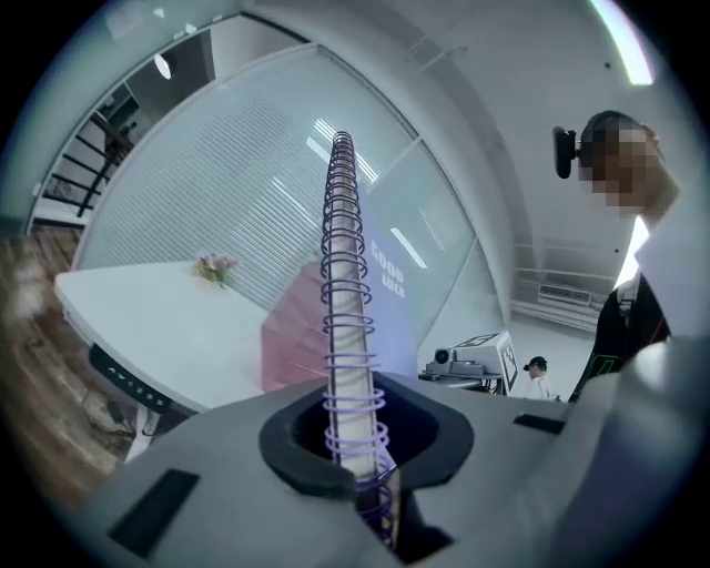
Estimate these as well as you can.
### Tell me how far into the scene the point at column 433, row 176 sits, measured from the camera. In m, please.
1.062

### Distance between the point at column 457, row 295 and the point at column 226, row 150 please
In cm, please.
186.0

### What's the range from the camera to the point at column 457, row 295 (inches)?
54.6

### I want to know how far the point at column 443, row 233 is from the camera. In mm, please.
1180

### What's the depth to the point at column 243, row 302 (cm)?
60.8

